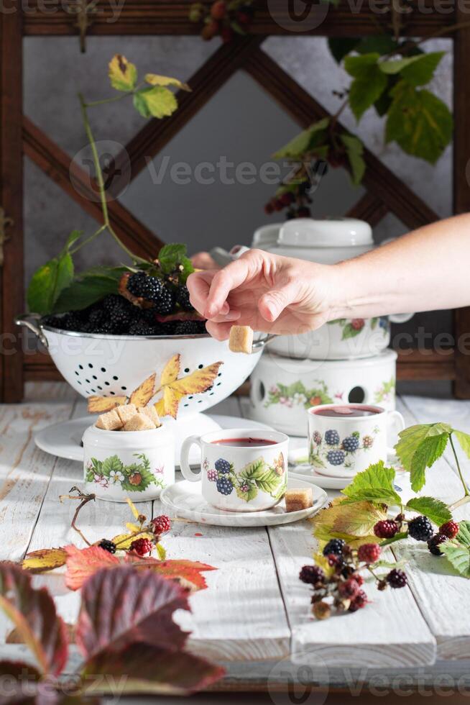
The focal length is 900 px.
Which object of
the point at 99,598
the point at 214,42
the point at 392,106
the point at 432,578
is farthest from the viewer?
the point at 214,42

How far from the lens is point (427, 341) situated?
224cm

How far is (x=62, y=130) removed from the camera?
2.17 metres

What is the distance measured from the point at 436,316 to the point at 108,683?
1.71m

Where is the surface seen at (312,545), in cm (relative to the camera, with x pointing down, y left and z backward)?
(19, -7, -87)

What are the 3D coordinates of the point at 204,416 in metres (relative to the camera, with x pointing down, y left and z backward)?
(0.09, 0.04, -1.24)

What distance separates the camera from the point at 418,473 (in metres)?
0.90

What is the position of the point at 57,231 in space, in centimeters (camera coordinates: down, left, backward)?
(-29, 43, -220)

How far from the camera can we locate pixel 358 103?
1571mm

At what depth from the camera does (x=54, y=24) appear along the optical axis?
1553 millimetres

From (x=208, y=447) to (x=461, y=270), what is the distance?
40 cm

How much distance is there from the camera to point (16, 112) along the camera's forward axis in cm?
155

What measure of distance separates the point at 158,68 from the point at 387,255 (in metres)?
1.22

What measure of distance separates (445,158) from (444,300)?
43.4 inches

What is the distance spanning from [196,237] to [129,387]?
1137 millimetres

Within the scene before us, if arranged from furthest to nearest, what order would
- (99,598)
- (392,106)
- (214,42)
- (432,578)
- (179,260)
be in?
(214,42) → (392,106) → (179,260) → (432,578) → (99,598)

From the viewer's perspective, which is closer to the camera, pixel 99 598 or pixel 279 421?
pixel 99 598

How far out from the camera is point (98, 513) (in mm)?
957

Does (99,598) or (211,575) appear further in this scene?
(211,575)

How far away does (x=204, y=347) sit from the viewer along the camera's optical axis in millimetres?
1126

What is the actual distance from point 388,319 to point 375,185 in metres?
0.39

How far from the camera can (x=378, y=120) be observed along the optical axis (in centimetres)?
209

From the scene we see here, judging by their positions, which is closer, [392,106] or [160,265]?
[160,265]
